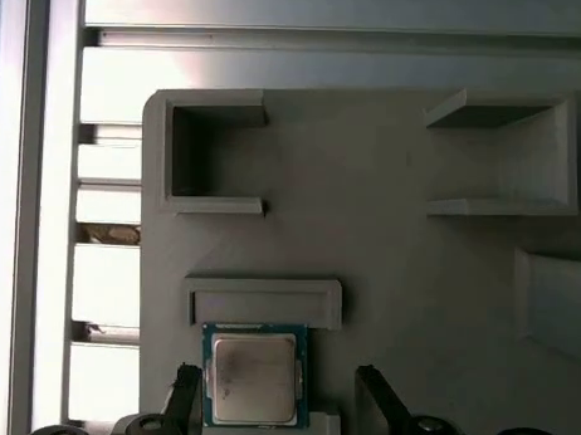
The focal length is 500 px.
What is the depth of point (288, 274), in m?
0.188
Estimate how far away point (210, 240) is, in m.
0.190
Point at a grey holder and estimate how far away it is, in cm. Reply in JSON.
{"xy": [520, 135], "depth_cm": 16.9}
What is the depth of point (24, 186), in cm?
20.3
